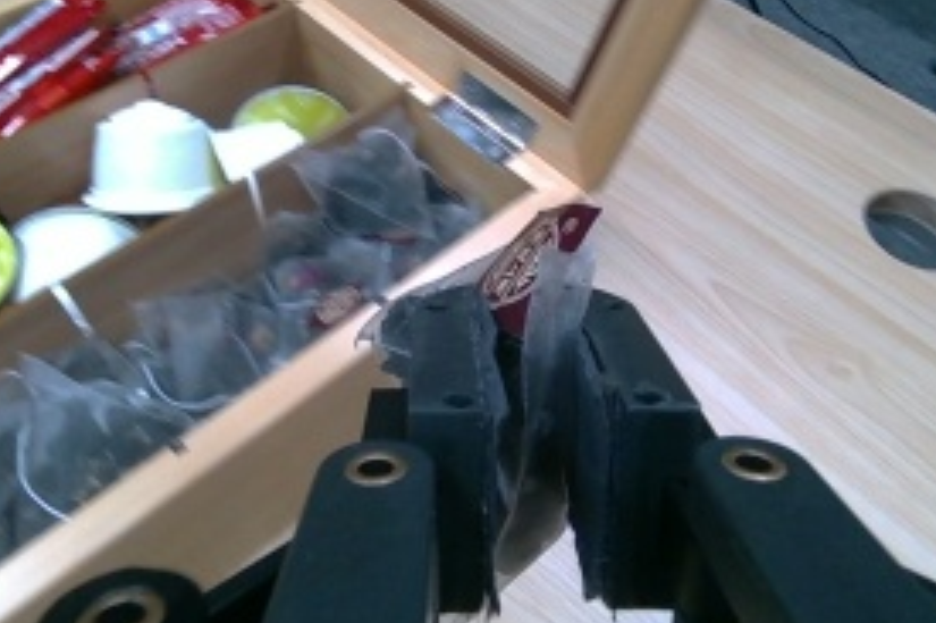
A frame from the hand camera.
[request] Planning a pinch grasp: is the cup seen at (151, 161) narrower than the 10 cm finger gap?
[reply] Yes
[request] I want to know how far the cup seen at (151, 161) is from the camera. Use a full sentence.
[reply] The range from the camera to the cup seen at (151, 161) is 25.7 cm.
